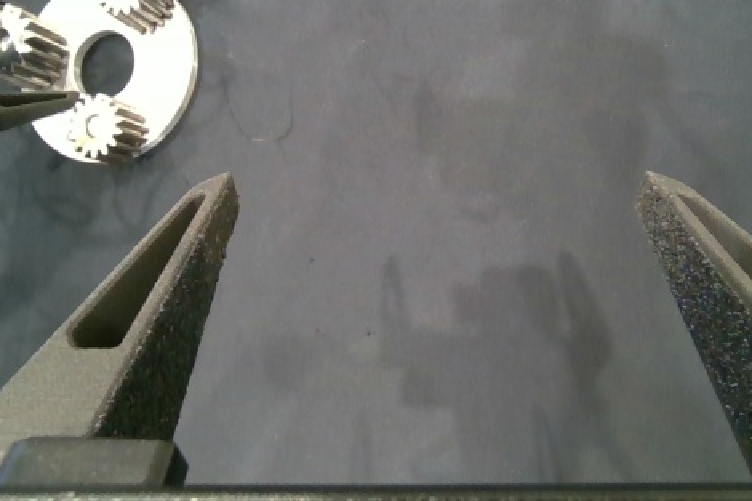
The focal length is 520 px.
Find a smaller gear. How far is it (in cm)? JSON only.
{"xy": [106, 135], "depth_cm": 34.0}
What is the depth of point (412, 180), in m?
0.327
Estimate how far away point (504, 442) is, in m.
0.304
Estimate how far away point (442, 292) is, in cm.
31.8
